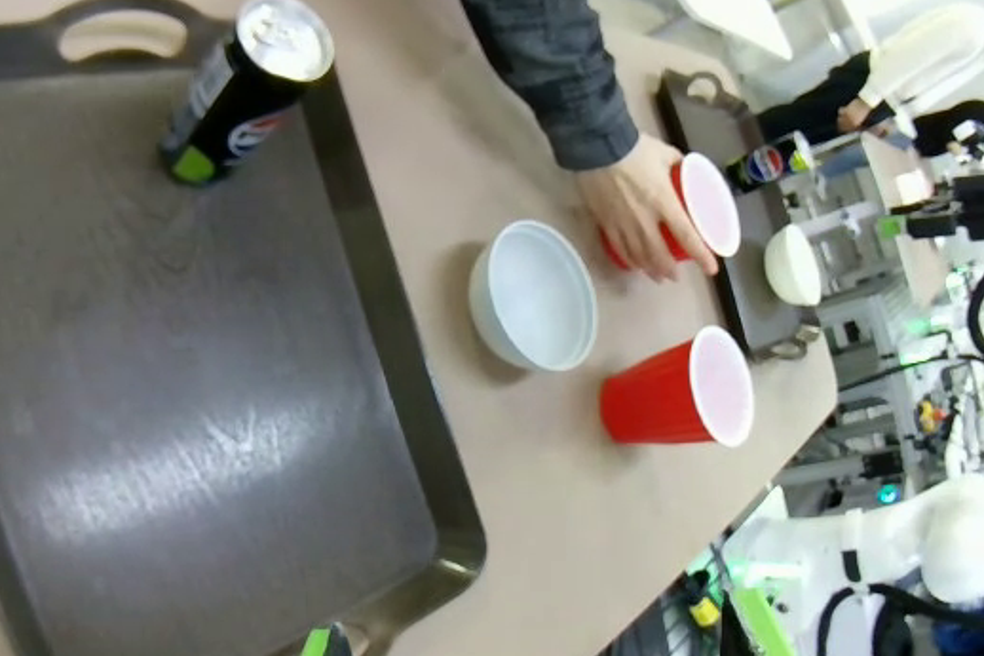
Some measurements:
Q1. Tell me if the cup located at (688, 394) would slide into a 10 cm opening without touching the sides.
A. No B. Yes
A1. B

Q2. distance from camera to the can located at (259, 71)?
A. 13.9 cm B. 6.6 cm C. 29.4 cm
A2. C

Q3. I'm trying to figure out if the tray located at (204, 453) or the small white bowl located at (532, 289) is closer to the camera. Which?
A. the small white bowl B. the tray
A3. B

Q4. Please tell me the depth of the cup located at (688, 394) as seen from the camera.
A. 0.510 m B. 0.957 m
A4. A

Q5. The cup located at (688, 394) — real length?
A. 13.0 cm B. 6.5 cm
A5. A

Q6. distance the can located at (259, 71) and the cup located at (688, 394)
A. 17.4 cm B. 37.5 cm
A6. B

